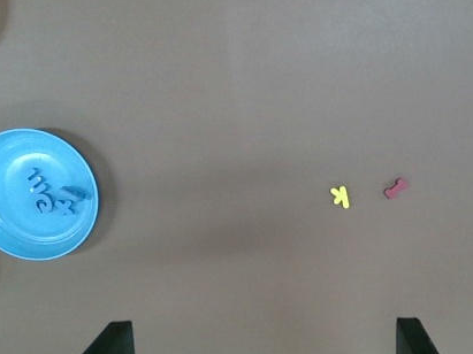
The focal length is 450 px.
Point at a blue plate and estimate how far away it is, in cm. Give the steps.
Position in the image: (30, 189)
Edges: (31, 129), (31, 259)
Size in the image = 259 - 129 = 130 px
Physical size ≈ 19.7 cm
Depth = focal length × physical size / size in the image = 450 × 19.7 / 130 = 68.2 cm
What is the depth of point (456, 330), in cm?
69.6
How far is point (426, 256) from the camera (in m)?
0.676
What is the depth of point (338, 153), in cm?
65.1
